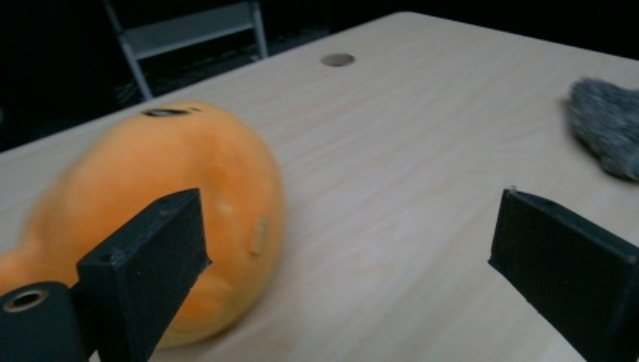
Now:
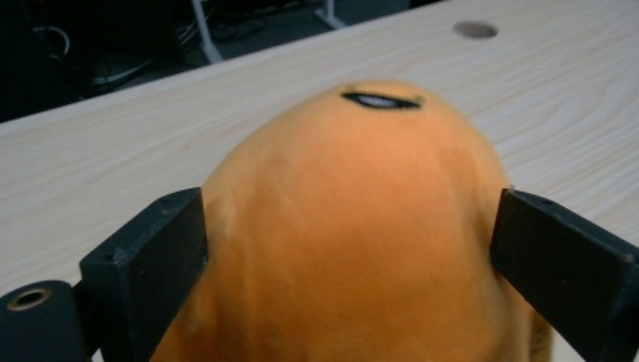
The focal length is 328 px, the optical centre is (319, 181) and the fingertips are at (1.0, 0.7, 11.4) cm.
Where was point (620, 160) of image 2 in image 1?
[420, 142]
